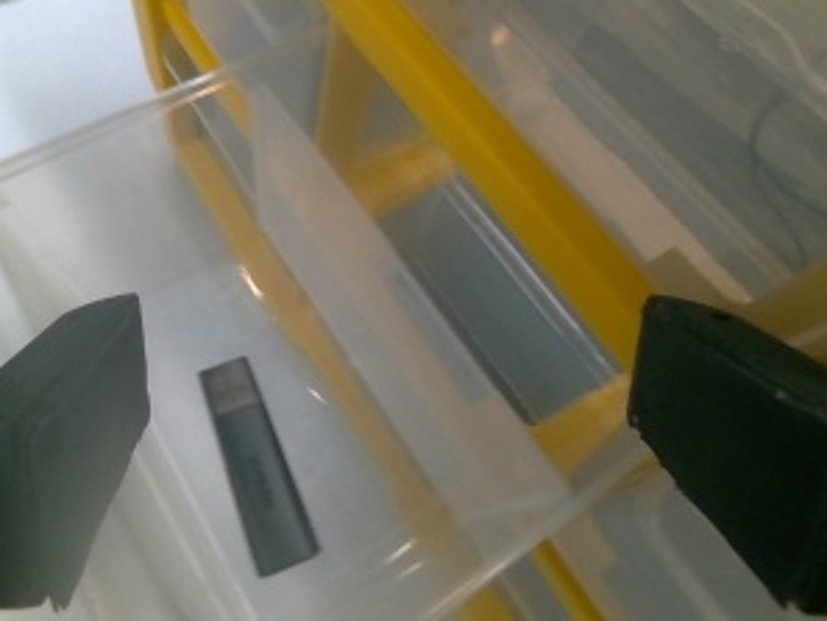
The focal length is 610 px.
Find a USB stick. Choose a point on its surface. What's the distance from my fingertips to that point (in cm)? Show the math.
Where the fingertips would meet: at (381, 321), depth ≈ 11.2 cm
USB stick: at (260, 463), depth ≈ 17.6 cm
Forward = object depth − fingertip depth = 17.6 − 11.2 = 6.4 cm
Right of the fingertips ≈ -3.0 cm
Down from the fingertips ≈ 4.5 cm
Total distance = √(forward² + right² + down²) = √(6.4² + (-3.0)² + 4.5²) = 8.4 cm
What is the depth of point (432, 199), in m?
0.248
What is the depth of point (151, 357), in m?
0.312
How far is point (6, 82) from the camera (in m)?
0.381
